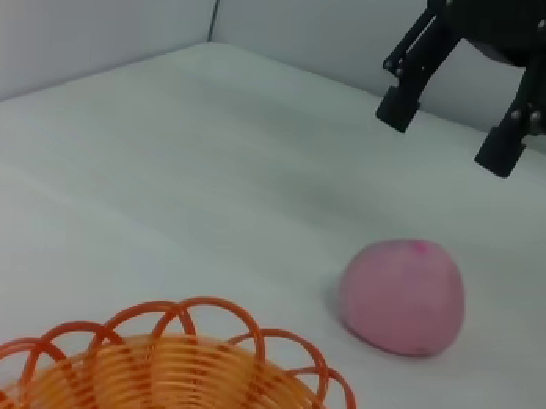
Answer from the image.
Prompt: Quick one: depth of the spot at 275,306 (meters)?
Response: I'd estimate 0.493 m.

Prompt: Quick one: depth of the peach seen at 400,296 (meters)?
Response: I'd estimate 0.464 m.

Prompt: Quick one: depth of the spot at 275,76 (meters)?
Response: I'd estimate 0.882 m.

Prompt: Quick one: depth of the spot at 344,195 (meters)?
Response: I'd estimate 0.654 m.

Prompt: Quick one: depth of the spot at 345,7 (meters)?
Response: I'd estimate 0.888 m.

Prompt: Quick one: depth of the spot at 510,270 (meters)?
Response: I'd estimate 0.607 m.

